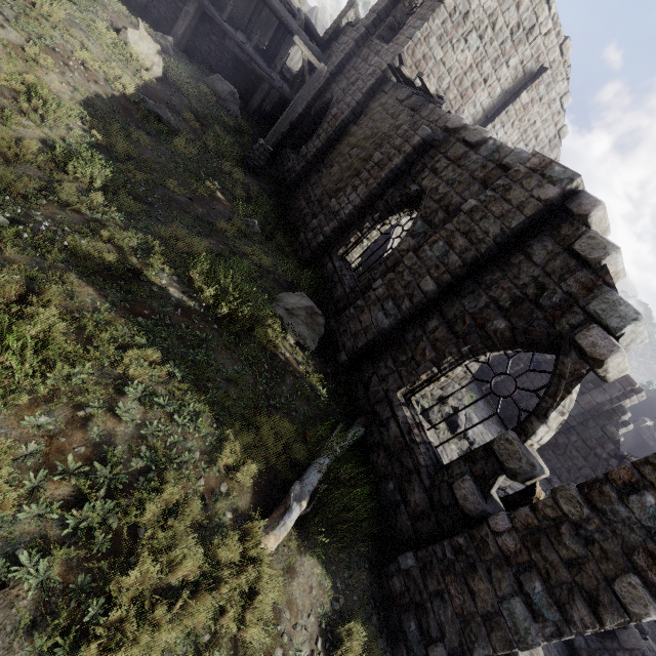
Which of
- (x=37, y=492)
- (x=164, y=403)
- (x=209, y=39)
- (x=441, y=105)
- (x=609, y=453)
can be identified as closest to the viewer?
(x=37, y=492)

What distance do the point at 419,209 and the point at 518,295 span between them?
388 cm

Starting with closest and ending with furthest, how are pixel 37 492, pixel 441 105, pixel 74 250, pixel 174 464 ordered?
pixel 37 492 < pixel 174 464 < pixel 74 250 < pixel 441 105

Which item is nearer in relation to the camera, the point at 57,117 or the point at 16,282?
the point at 16,282

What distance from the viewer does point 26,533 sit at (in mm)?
2691

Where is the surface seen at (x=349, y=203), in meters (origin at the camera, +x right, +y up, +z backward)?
(0.68, 4.01, -10.55)

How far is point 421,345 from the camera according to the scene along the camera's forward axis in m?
7.02

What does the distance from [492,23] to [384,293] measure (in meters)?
12.4

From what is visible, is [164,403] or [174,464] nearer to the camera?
[174,464]

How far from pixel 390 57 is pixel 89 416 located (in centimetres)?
1506

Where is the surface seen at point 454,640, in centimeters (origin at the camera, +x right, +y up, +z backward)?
(175, -431, -453)

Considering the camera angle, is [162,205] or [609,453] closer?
[162,205]

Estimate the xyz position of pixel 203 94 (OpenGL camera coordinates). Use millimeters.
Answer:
(-5458, 10220, -14375)

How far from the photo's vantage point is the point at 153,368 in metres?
4.48

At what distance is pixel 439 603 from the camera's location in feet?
15.8

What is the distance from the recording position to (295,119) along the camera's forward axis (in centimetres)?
1697

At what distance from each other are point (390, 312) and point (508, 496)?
4262 mm

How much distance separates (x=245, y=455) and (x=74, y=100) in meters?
9.35

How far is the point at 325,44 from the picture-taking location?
61.7ft

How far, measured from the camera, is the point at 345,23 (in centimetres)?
1830

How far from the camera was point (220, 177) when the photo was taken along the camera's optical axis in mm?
11547

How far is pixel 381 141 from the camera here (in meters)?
11.2

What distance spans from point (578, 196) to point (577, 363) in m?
3.06
